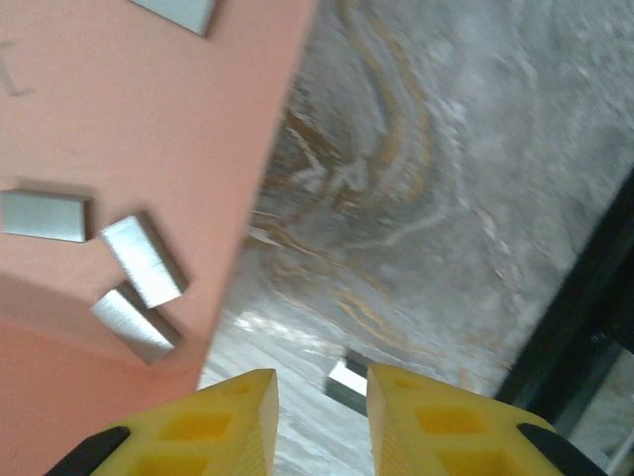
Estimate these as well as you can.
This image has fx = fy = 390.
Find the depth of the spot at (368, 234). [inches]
Around 4 inches.

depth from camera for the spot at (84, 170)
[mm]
Approximately 109 millimetres.

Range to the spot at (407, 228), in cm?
Close to 11 centimetres.

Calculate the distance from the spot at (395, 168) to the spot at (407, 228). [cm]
2 centimetres

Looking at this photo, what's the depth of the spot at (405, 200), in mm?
110 millimetres or so.

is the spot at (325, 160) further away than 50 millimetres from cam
yes

